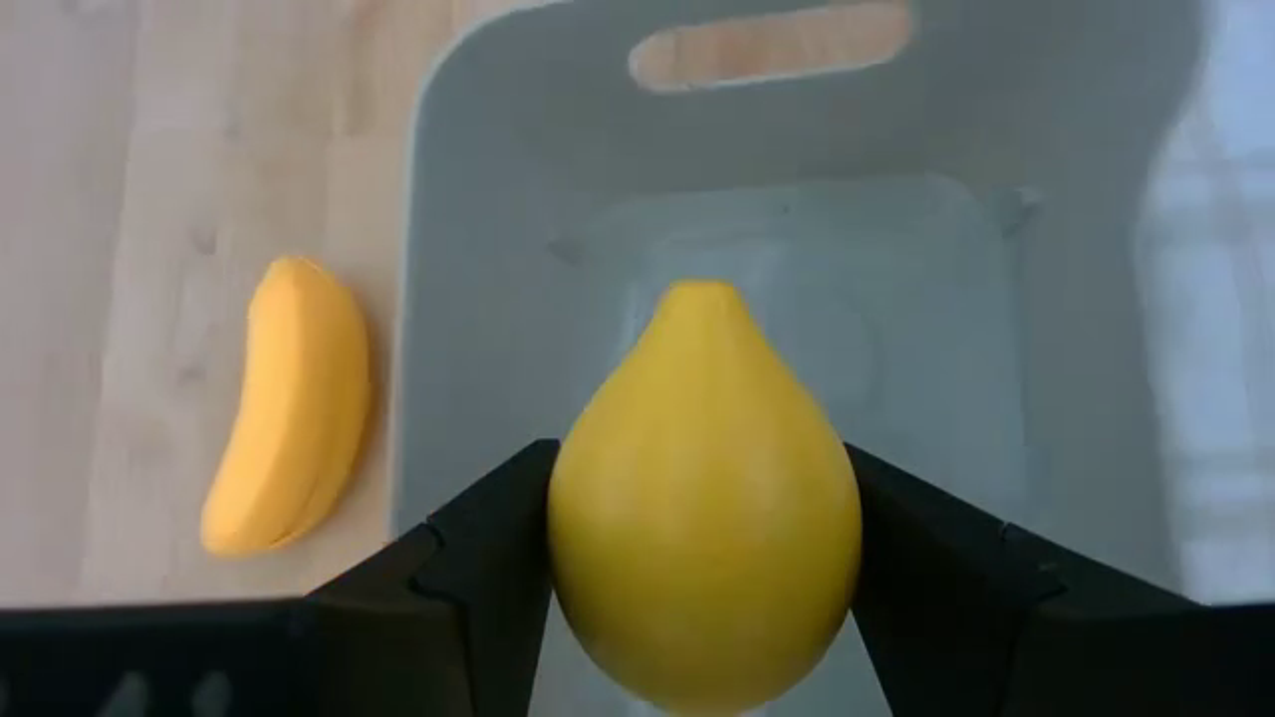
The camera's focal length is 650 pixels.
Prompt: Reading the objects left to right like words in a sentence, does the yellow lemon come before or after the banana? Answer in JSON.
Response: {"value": "after"}

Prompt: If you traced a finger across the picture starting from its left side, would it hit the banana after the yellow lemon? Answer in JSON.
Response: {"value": "no"}

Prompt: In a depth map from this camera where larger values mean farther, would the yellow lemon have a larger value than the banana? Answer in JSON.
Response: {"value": "no"}

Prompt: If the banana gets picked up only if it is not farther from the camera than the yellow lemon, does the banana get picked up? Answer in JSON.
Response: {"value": "no"}

